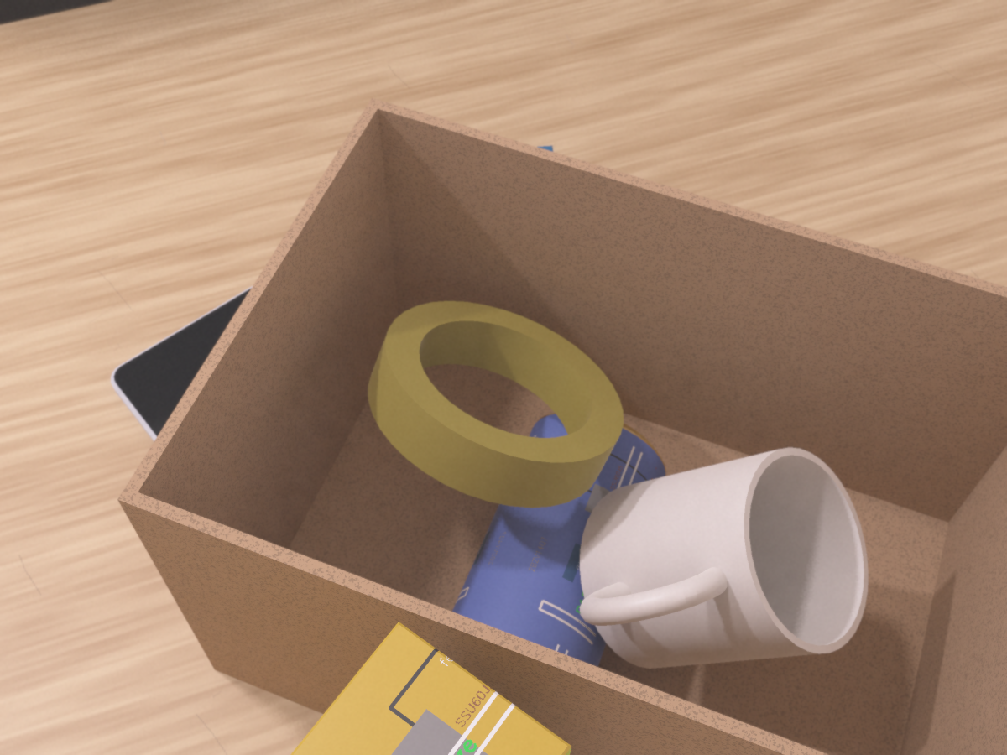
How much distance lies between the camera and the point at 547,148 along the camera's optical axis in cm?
64.4

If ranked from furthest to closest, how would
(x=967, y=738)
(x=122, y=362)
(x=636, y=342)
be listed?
(x=122, y=362), (x=636, y=342), (x=967, y=738)

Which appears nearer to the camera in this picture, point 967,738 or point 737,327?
point 967,738

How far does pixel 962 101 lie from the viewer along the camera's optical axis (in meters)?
0.738

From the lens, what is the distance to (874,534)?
1.889ft

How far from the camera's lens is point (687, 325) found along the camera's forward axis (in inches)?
20.94

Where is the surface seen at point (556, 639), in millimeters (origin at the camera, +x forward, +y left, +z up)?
(480, -21, -105)

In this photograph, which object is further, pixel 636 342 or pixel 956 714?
pixel 636 342

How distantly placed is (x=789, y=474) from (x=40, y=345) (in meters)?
0.393

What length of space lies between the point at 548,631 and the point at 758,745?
138 mm

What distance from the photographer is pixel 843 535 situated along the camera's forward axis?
0.483m

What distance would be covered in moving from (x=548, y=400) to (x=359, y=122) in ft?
0.476

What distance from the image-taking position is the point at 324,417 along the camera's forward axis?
0.555 metres

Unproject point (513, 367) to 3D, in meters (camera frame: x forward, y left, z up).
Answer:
(0.533, -0.004, 0.004)

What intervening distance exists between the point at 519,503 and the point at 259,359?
114 millimetres

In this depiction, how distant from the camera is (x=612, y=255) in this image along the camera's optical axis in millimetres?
512

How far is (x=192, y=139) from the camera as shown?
2.334 ft
